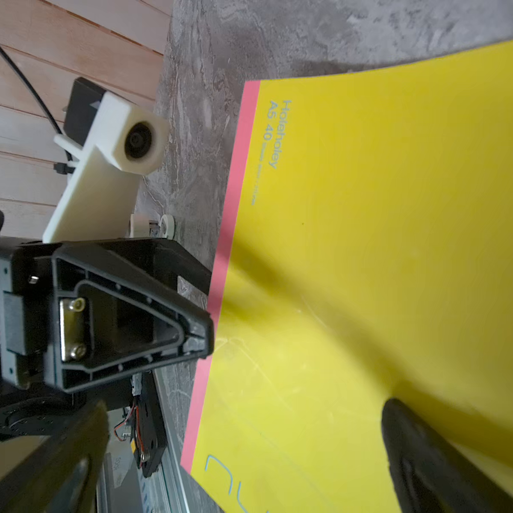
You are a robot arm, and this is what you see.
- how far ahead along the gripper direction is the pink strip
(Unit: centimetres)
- 10.3 cm
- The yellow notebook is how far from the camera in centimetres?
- 8.5 cm
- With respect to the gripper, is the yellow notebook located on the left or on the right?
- Right
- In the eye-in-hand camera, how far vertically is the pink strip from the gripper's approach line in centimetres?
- 9.3 cm up
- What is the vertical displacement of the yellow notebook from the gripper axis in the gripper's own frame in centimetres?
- 4.8 cm up
